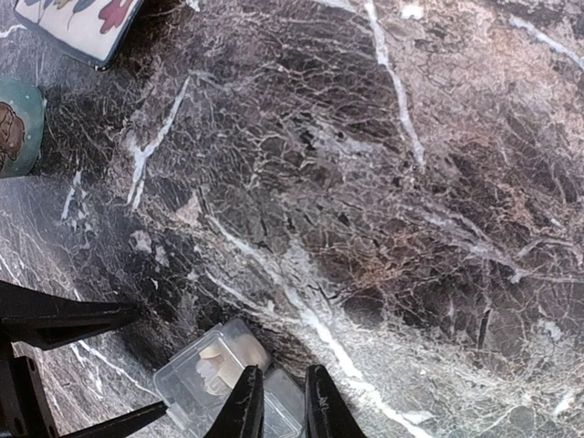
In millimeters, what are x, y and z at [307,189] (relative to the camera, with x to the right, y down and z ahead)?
(9, -11, 117)

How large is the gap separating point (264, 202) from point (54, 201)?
158 mm

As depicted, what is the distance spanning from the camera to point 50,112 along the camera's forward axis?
170mm

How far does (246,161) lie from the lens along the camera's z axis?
0.406 ft

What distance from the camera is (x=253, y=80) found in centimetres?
11.9

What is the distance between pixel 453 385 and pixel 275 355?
0.259 ft

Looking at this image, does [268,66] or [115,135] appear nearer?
[268,66]

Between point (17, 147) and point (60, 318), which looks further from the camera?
point (17, 147)

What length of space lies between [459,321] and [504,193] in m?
0.05

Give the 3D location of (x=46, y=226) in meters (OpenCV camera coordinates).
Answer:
(-0.171, 0.005, 0.181)

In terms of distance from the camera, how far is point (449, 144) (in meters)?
0.10

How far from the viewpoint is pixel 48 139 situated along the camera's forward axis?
17.2 cm

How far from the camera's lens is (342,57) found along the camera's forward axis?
0.348 ft

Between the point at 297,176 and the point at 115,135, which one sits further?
the point at 115,135

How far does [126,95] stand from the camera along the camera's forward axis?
0.468 ft

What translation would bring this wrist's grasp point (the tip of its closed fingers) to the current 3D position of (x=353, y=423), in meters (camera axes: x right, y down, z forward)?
(0.016, -0.005, -0.033)

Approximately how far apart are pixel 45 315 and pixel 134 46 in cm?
14.3

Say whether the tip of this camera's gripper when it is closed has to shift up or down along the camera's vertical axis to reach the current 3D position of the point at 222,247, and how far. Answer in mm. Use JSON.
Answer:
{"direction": "up", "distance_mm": 40}

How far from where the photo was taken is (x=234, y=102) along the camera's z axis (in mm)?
123

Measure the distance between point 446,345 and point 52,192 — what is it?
24.4cm

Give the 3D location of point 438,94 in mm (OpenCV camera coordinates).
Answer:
(55, -45, 96)

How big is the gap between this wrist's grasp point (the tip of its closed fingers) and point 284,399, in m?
0.05

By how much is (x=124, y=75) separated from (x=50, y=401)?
331 mm

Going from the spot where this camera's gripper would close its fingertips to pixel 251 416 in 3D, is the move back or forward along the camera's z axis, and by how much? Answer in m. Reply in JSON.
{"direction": "back", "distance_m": 0.029}

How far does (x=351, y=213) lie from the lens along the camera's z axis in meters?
0.11
